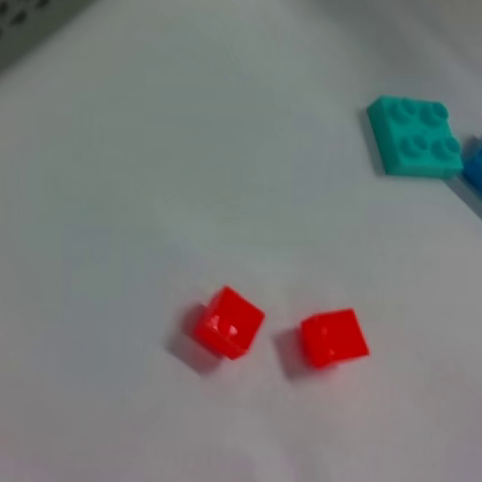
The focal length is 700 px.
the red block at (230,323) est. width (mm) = 18
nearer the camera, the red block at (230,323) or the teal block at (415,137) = red block
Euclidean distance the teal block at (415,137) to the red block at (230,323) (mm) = 121
